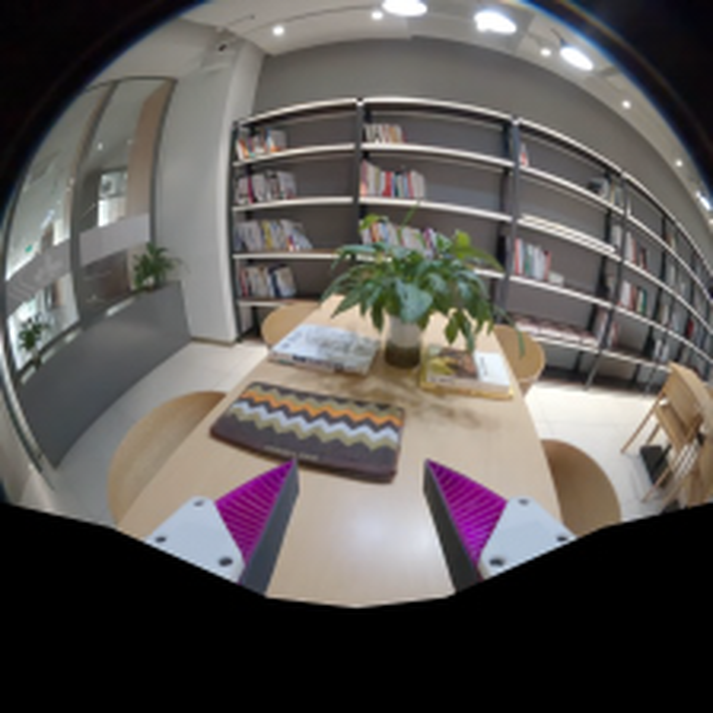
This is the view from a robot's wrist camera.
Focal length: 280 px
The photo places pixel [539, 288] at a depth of 188 centimetres.
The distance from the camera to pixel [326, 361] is 66 centimetres.
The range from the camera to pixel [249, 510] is 10 centimetres.
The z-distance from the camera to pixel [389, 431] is 48 centimetres.
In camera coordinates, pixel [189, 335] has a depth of 241 centimetres.
